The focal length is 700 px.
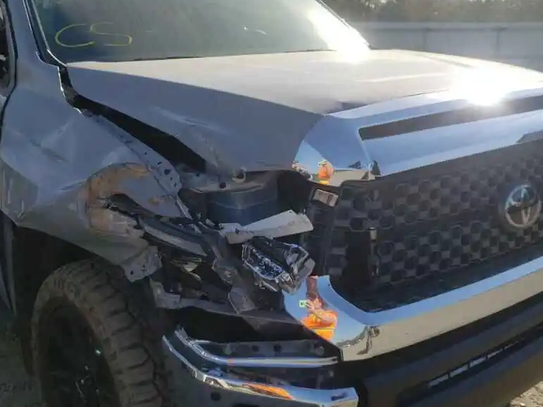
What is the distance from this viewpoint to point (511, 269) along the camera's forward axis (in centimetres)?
225

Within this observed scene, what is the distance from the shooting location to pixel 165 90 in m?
2.22

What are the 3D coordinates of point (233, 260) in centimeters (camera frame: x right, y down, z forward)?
(-10, 15, 187)

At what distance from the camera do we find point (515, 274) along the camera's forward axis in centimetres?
224

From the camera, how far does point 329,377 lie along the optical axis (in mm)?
1874

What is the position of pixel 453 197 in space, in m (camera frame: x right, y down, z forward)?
(0.54, -0.02, 2.13)

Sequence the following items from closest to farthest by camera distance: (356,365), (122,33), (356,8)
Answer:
(356,365), (122,33), (356,8)

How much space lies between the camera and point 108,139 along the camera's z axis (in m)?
2.12

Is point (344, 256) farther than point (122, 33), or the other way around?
point (122, 33)

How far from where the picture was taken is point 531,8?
33.1m

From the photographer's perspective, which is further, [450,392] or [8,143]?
[8,143]

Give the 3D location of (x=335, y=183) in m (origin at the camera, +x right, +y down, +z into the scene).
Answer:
(0.17, -0.05, 1.84)

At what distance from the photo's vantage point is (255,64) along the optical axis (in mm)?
2668

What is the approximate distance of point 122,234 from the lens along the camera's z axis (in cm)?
206

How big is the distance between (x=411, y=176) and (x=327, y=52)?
1.36m

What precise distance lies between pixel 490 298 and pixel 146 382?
3.52ft

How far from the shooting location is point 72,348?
246 cm

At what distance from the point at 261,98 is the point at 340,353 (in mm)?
757

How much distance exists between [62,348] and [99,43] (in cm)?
120

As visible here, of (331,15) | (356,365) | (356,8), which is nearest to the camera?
(356,365)

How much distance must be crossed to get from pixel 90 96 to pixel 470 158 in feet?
4.08

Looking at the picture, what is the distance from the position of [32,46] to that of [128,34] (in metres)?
0.41

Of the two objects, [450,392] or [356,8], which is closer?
[450,392]
